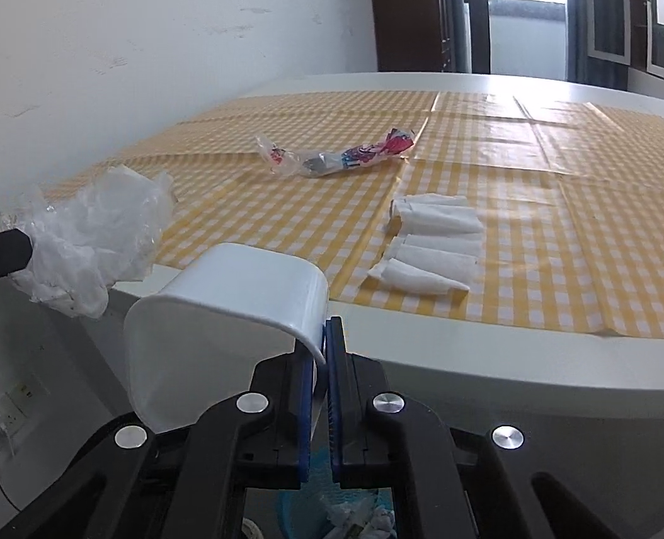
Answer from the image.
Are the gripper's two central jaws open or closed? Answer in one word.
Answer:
Closed
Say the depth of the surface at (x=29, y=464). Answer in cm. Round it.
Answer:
around 58 centimetres
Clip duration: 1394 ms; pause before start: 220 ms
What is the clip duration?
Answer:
The clip duration is 1394 ms.
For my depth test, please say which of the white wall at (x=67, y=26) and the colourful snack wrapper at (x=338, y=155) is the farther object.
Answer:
the white wall
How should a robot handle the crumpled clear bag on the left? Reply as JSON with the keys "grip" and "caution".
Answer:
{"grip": "pinch a bunched part gently", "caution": "it is thin and light, so it may snag or slip"}
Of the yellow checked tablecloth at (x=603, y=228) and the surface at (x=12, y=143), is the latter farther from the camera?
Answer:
yes
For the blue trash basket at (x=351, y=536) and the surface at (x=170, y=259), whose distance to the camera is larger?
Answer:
the blue trash basket at (x=351, y=536)
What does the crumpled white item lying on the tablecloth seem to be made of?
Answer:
It seems to be made of soft tissue paper.
